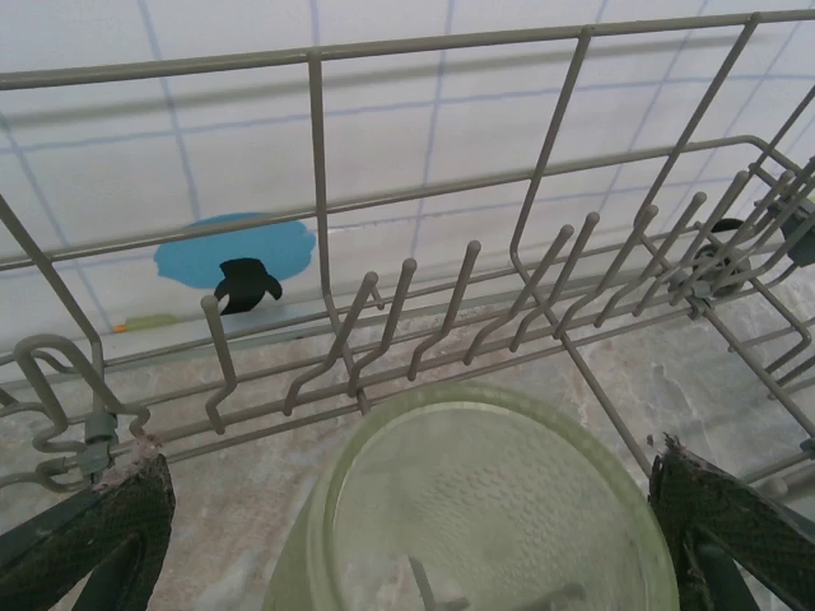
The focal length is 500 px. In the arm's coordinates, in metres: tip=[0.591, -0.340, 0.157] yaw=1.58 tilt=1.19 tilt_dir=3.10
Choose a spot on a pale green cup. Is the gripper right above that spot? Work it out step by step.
Pale green cup: pixel (484, 511)
Going straight down, the gripper lands: below the picture
Error right in the picture: about 0.019 m
Error up in the picture: about 0.001 m
Picture right, in the arm's axes = (cos(yaw), sin(yaw)) = (cos(1.58), sin(1.58)) = (-0.009, 1.000)
Picture up, in the arm's axes = (-sin(yaw), cos(yaw)) = (-1.000, -0.009)
Move = error right * picture right + error up * picture up = 0.019 * (-0.009, 1.000) + 0.001 * (-1.000, -0.009) = (-0.001, 0.019) m
Goal = tip + move = (0.591, -0.340) + (-0.001, 0.019) = (0.590, -0.321) m
Length of the move = sqrt((-0.001)^2 + 0.019^2) = 0.019 m
Lined up (within 0.02 m)? 0.019 < 0.02, so yes
